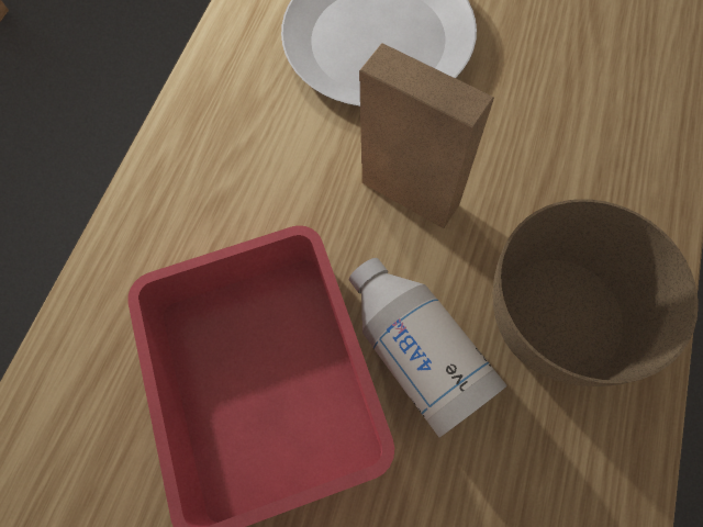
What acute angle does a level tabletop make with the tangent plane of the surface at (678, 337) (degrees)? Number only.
86
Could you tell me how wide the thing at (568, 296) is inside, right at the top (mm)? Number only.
132
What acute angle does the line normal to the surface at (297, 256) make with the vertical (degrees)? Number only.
89
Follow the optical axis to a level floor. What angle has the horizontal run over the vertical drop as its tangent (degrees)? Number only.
22
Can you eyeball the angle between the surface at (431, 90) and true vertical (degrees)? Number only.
90
